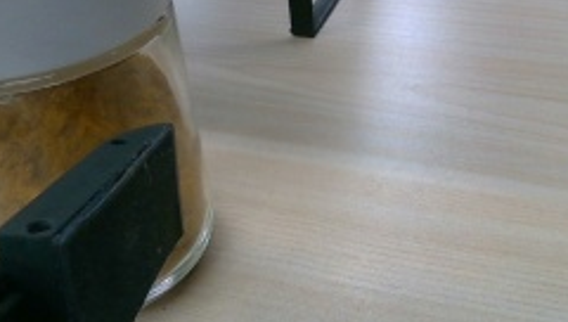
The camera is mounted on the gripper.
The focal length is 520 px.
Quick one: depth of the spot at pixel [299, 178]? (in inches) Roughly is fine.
7 inches from the camera.
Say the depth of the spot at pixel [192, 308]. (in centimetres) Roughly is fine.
Roughly 13 centimetres from the viewpoint.
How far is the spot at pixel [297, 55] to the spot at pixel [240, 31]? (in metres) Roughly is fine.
Around 0.04 metres, point to point.
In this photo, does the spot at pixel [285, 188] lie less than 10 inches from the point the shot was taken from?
Yes.
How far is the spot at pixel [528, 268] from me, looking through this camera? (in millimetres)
Approximately 135 millimetres.
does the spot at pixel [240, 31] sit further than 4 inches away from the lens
Yes.
